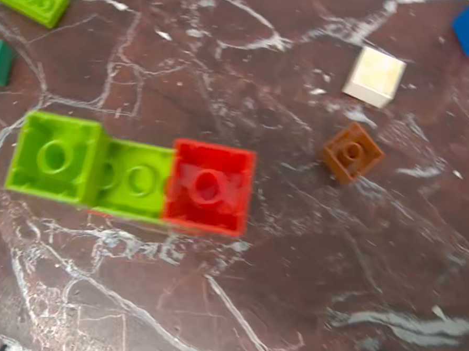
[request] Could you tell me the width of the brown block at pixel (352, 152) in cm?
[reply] My estimate is 3.8 cm.
